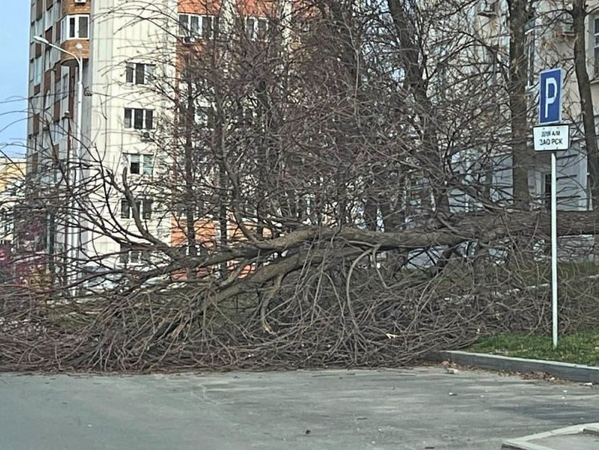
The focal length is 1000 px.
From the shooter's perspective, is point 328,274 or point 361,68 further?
point 361,68

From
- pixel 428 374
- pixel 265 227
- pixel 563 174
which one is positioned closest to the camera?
pixel 428 374

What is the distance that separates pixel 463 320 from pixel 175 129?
7369mm

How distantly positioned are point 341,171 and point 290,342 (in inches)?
123

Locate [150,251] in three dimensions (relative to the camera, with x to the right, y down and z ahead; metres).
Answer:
(-2.32, 0.41, 15.53)

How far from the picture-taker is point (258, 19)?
19.2 meters

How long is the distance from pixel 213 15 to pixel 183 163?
3456 mm

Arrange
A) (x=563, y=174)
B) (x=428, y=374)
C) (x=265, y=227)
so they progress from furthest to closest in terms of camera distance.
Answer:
1. (x=563, y=174)
2. (x=265, y=227)
3. (x=428, y=374)

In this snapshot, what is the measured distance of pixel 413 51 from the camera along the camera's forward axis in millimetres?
19250

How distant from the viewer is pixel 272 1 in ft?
64.0

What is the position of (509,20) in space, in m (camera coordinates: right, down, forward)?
(4.44, -4.31, 21.06)

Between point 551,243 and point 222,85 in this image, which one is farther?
point 222,85

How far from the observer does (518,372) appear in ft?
42.3

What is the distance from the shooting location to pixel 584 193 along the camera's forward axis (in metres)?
23.8

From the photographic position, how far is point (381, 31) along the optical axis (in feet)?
64.6

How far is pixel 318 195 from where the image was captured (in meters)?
16.0

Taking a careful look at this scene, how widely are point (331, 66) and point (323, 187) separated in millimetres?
3229

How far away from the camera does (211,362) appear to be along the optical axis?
1408 centimetres

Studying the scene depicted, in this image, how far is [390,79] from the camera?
1873 cm

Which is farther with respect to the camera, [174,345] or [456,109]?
[456,109]

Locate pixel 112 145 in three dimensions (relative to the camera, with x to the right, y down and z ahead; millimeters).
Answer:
(-5400, -2294, 28719)

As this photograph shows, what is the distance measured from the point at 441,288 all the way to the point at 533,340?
184 cm

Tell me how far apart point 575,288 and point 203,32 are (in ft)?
28.2
